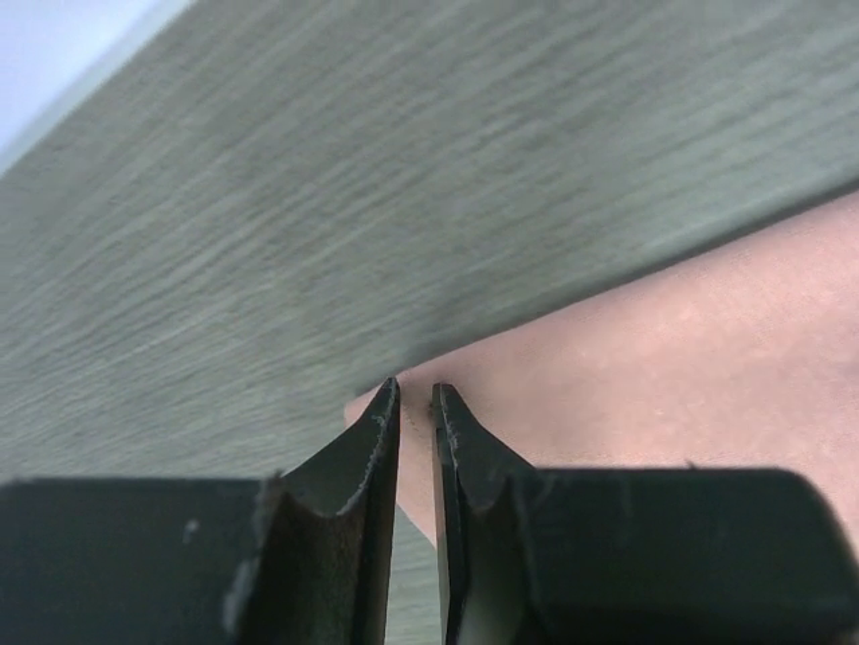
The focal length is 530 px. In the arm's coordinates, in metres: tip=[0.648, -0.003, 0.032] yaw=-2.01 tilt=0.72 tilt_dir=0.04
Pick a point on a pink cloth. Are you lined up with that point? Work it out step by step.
Pink cloth: at (717, 362)
Going straight down, the gripper lands at: (427, 382)
Error right in the picture ≈ 0.075 m
Error up in the picture ≈ 0.015 m
Picture right, in the arm's axes = (cos(yaw), sin(yaw)) = (cos(-2.01), sin(-2.01)) = (-0.425, -0.905)
Picture up, in the arm's axes = (-sin(yaw), cos(yaw)) = (0.905, -0.425)
Move = error right × picture right + error up × picture up = 0.075 × (-0.425, -0.905) + 0.015 × (0.905, -0.425) = (-0.018, -0.074) m
Goal = tip + move = (0.648, -0.003) + (-0.018, -0.074) = (0.630, -0.077) m
Distance to move = √((-0.018)² + (-0.074)²) = 0.076 m
Lined up (within 0.02 m)? 0.076 ≥ 0.02, so no
